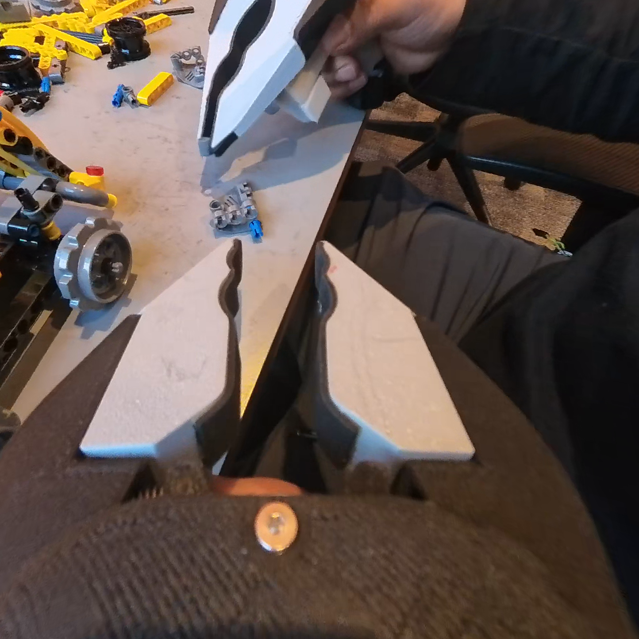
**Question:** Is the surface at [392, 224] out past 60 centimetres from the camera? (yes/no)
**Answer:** No

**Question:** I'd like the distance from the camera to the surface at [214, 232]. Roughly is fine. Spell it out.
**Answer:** Eighteen centimetres

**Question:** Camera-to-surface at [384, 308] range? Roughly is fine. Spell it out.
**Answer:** Ten centimetres

